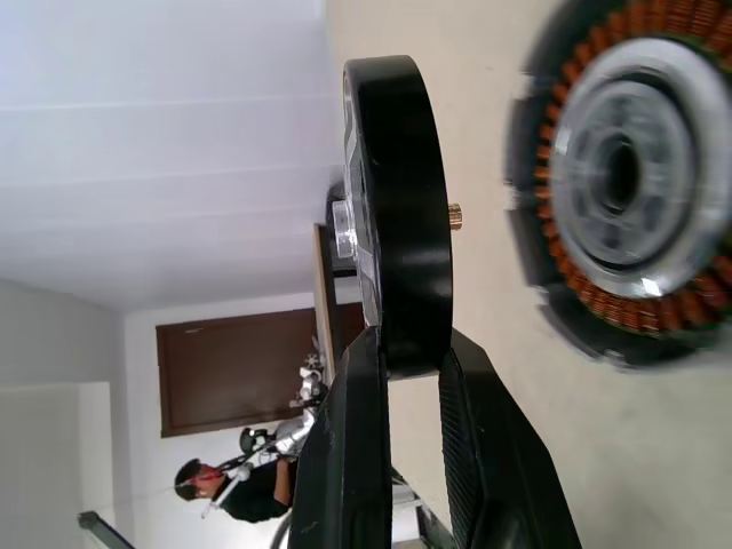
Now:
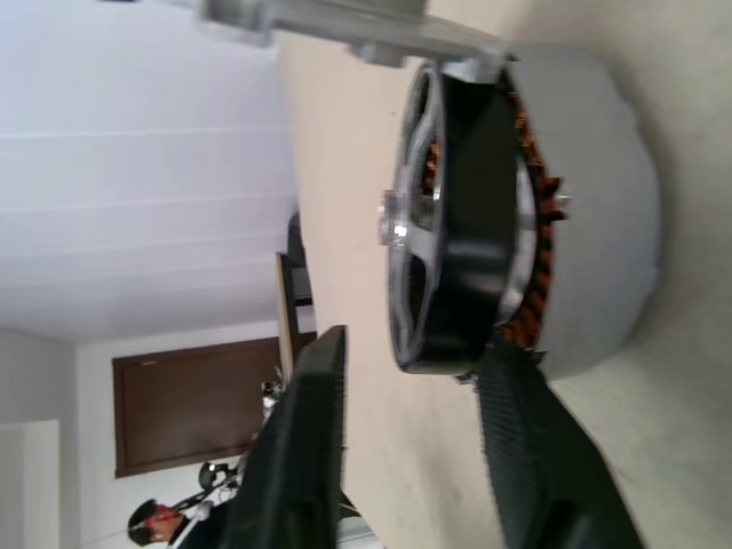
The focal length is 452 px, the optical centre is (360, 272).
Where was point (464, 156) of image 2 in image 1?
moved
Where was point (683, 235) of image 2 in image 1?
out of view
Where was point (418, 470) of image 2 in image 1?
hidden
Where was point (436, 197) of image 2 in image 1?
moved
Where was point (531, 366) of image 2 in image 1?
on the gripper
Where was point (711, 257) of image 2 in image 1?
out of view
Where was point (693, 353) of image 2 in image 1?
out of view
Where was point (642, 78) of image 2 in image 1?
out of view
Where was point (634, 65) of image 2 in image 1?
out of view
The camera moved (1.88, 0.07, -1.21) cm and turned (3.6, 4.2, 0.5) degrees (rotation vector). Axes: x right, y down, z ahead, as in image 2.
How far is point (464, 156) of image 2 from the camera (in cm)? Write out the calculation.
Match in image 1: it moved, so can't triangulate
Depth ~ 8.9 cm
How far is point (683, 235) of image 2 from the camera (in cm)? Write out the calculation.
Match in image 1: out of view, so can't triangulate
Depth ~ 8.9 cm
